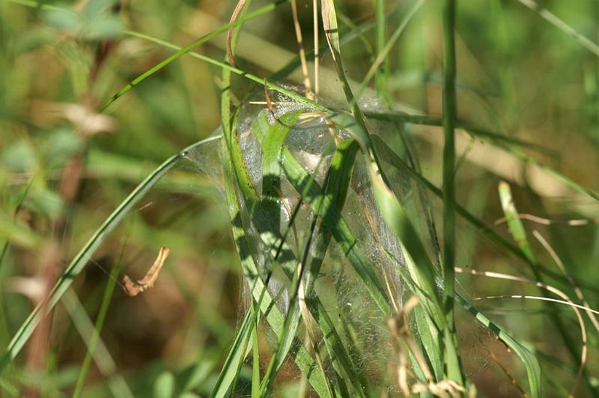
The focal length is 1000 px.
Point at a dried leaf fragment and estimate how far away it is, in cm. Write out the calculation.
Position in the image: (148, 276)
Endpoints: (126, 294), (170, 249)
Size in pixels = √((170 − 126)² + (294 − 249)²) = 63 px
True size ≈ 1.5 cm
Depth = focal length × true size ÷ size in pixels = 1000 × 1.5 ÷ 63 = 23.8 cm
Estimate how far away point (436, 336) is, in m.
0.216
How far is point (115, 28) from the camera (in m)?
0.266
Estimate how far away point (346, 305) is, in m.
0.228
